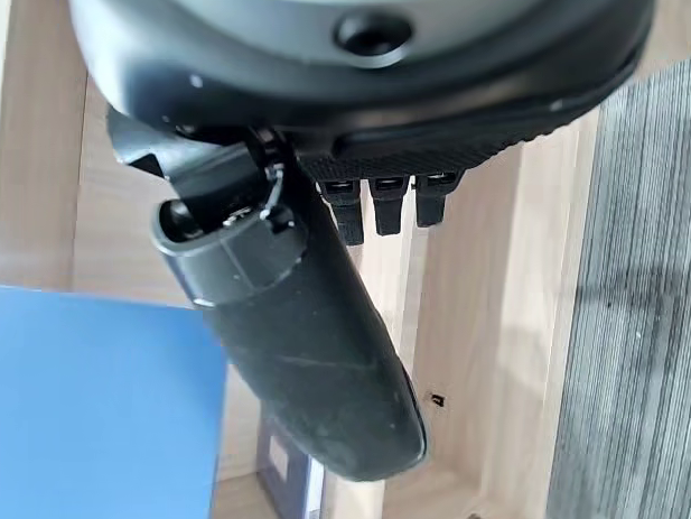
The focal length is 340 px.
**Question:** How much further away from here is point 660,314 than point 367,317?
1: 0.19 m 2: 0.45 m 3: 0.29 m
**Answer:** 2

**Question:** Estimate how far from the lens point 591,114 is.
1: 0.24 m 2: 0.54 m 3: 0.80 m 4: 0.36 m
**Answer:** 2

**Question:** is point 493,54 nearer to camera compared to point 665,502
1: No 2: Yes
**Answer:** 2

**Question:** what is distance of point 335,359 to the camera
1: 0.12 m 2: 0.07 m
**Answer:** 2

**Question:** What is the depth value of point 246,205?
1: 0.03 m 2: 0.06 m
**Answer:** 2

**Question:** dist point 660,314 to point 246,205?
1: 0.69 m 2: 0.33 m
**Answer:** 1

